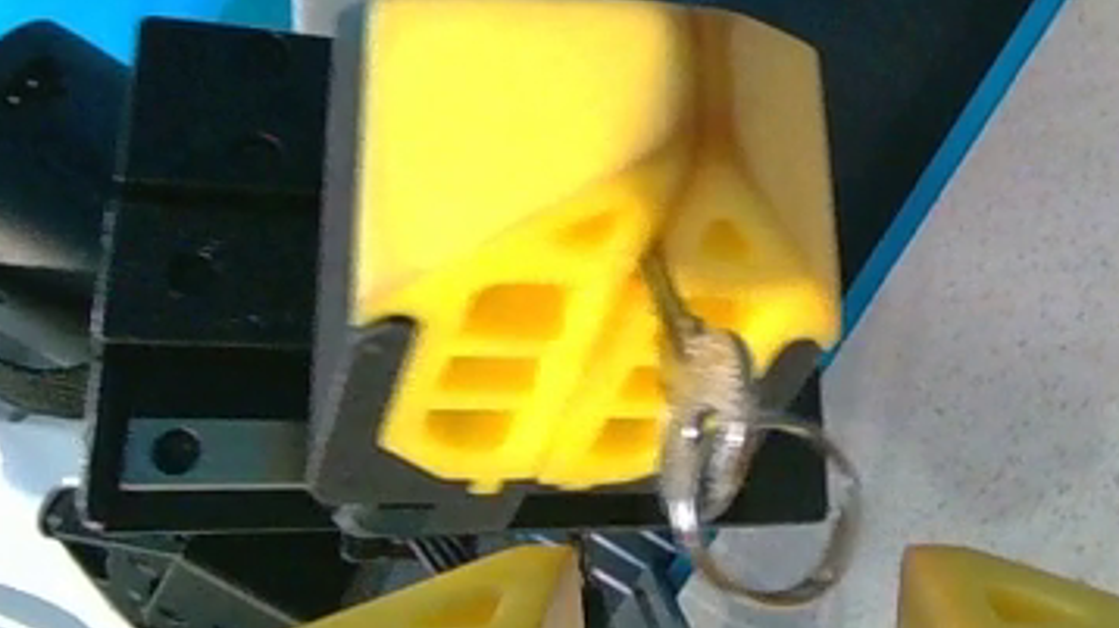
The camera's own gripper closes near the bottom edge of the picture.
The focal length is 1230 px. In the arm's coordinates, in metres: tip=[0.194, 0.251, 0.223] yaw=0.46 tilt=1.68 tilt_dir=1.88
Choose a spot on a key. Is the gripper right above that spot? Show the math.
Key: at (689, 370)
Where the gripper would land: below the picture
Offset right in the picture: about 0.010 m
Offset up in the picture: about 0.011 m
Picture right, in the arm's axes = (cos(yaw), sin(yaw)) = (cos(0.46), sin(0.46)) = (0.896, 0.444)
Picture up, in the arm's axes = (-sin(yaw), cos(yaw)) = (-0.444, 0.896)
Move = offset right * picture right + offset up * picture up = 0.010 * (0.896, 0.444) + 0.011 * (-0.444, 0.896) = (0.004, 0.014) m
Goal = tip + move = (0.194, 0.251) + (0.004, 0.014) = (0.198, 0.265) m
Length of the move = sqrt(0.004^2 + 0.014^2) = 0.015 m
Lined up (within 0.02 m)? 0.015 < 0.02, so yes
